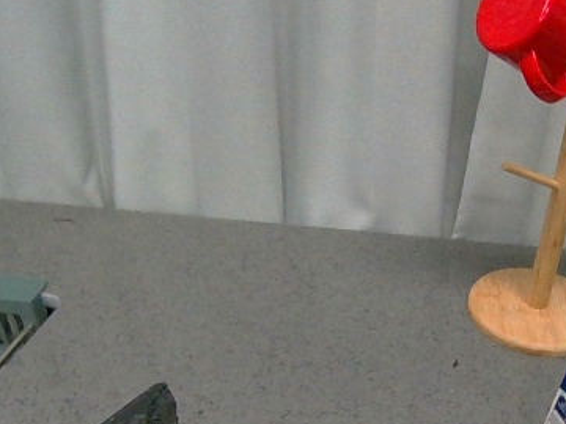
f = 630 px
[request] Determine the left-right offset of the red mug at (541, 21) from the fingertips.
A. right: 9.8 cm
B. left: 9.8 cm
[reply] A.
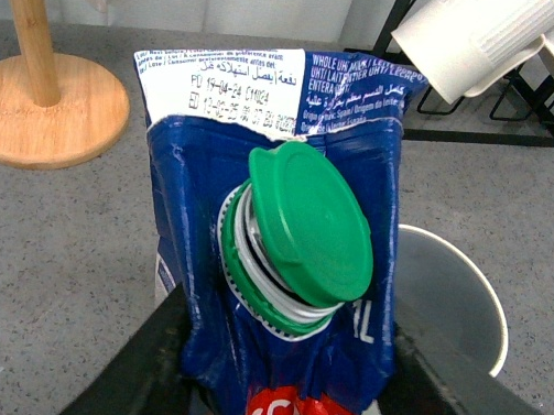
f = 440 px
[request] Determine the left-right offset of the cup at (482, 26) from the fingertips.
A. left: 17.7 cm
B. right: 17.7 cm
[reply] B.
